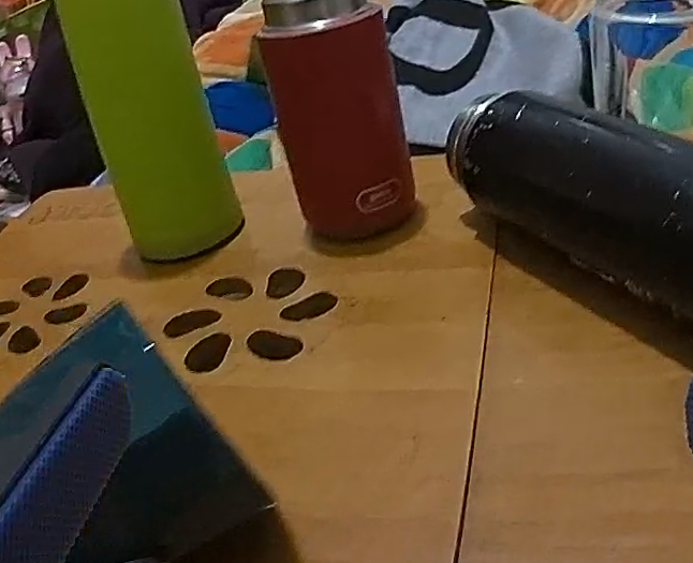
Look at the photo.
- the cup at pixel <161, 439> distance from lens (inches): 5.9
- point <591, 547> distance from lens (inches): 6.6
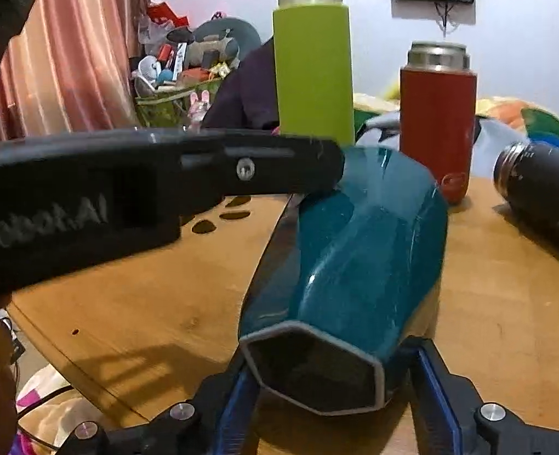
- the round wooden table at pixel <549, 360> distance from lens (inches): 4.2
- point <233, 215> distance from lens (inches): 10.8
